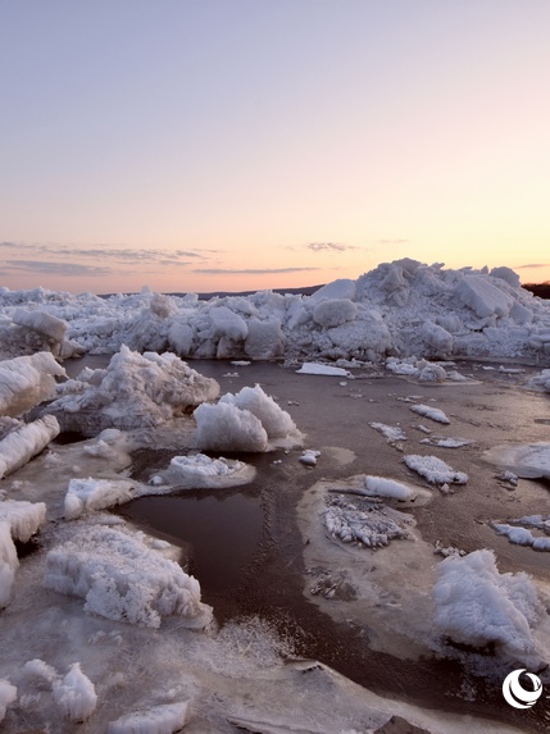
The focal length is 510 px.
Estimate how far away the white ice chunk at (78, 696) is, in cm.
216.2
